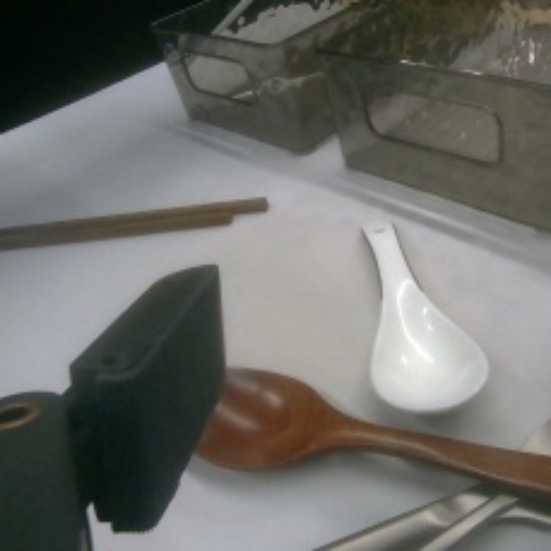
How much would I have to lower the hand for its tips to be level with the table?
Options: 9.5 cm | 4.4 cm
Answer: 9.5 cm
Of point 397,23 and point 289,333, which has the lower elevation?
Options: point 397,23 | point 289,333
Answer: point 289,333
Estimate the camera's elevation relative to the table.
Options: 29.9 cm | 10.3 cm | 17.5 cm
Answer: 17.5 cm
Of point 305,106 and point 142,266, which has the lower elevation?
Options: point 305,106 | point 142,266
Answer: point 142,266
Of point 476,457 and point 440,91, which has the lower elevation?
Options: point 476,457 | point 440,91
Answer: point 476,457
